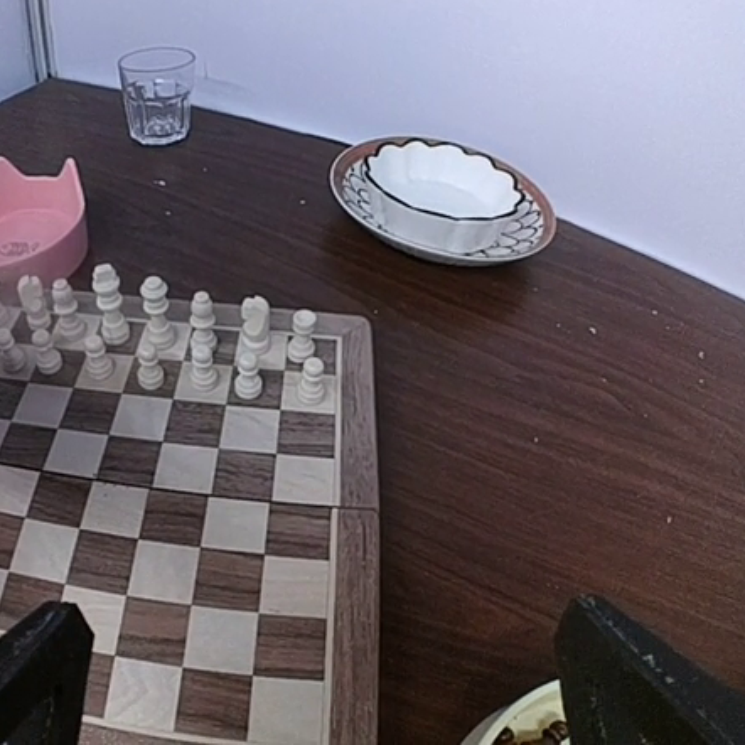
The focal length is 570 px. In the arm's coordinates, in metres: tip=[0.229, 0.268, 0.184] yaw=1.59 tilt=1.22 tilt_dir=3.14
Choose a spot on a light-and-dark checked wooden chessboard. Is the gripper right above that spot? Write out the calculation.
Light-and-dark checked wooden chessboard: at (203, 521)
Going straight down, the gripper lands at: (301, 733)
Offset right in the image ~ -0.048 m
Offset up in the image ~ 0.100 m
Image right, in the arm's axes = (cos(yaw), sin(yaw)) = (cos(1.59), sin(1.59)) = (-0.019, 1.000)
Image up, in the arm's axes = (-sin(yaw), cos(yaw)) = (-1.000, -0.019)
Move = offset right * image right + offset up * image up = -0.048 * (-0.019, 1.000) + 0.100 * (-1.000, -0.019) = (-0.099, -0.050) m
New position = tip + move = (0.229, 0.268) + (-0.099, -0.050) = (0.130, 0.218) m
Distance to move = sqrt((-0.099)**2 + (-0.050)**2) = 0.111 m
Lined up (within 0.02 m)? 0.111 >= 0.02, so no
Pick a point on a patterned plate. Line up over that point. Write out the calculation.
Patterned plate: at (530, 231)
Going straight down, the gripper lands at: (301, 733)
Offset right in the image ~ 0.191 m
Offset up in the image ~ 0.363 m
Image right, in the arm's axes = (cos(yaw), sin(yaw)) = (cos(1.59), sin(1.59)) = (-0.019, 1.000)
Image up, in the arm's axes = (-sin(yaw), cos(yaw)) = (-1.000, -0.019)
Move = offset right * image right + offset up * image up = 0.191 * (-0.019, 1.000) + 0.363 * (-1.000, -0.019) = (-0.367, 0.184) m
New position = tip + move = (0.229, 0.268) + (-0.367, 0.184) = (-0.138, 0.452) m
Distance to move = sqrt((-0.367)**2 + 0.184**2) = 0.411 m
Already lined up (within 0.02 m)? 0.411 >= 0.02, so no
